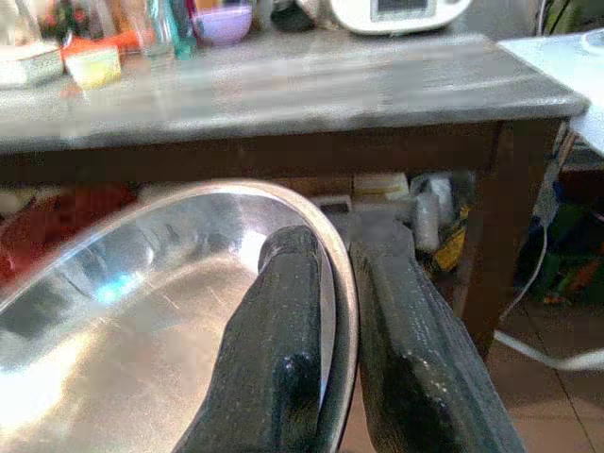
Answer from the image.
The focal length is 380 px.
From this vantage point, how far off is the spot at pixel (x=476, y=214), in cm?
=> around 52.1 centimeters
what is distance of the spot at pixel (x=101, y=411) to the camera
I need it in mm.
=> around 143 millimeters
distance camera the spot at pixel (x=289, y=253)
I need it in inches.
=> around 3.4 inches
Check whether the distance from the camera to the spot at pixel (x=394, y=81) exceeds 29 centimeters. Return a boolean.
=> true
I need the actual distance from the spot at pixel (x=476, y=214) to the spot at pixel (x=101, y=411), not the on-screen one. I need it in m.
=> around 0.495 meters
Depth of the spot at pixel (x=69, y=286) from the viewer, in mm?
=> around 184 millimeters
